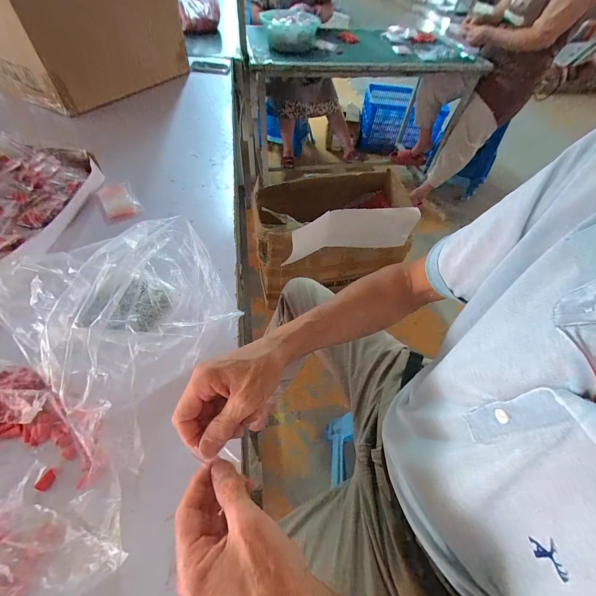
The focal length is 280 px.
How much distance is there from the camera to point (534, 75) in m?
1.616

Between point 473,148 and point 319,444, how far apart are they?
79.85 inches

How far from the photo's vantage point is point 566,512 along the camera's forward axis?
17.5cm

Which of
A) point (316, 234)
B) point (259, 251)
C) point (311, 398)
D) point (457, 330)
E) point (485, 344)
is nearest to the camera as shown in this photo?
point (485, 344)

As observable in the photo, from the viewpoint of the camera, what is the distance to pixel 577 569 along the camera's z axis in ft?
0.559

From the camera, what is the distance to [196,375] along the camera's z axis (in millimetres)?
266

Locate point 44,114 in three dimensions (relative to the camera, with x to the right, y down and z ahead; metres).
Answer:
(-0.806, -0.584, 0.889)

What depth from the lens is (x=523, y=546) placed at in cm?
20.7

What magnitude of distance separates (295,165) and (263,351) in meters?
2.060

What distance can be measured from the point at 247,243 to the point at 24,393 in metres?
1.114

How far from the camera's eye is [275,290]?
1.230m

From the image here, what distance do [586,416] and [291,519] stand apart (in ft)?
1.634

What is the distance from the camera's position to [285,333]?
306mm

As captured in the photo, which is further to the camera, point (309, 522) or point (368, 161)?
point (368, 161)

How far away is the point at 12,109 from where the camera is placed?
3.027 ft

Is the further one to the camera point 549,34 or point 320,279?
point 549,34

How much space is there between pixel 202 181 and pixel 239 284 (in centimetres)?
83.6

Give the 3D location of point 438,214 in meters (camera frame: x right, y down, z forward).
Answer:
(1.094, -0.647, 2.175)

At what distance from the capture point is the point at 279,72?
136.7 centimetres

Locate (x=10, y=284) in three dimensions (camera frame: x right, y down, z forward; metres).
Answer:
(-0.370, -0.018, 0.361)

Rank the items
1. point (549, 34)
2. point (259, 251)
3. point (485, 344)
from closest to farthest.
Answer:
point (485, 344), point (259, 251), point (549, 34)

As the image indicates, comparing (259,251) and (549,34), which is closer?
(259,251)

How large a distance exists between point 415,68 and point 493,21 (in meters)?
0.627
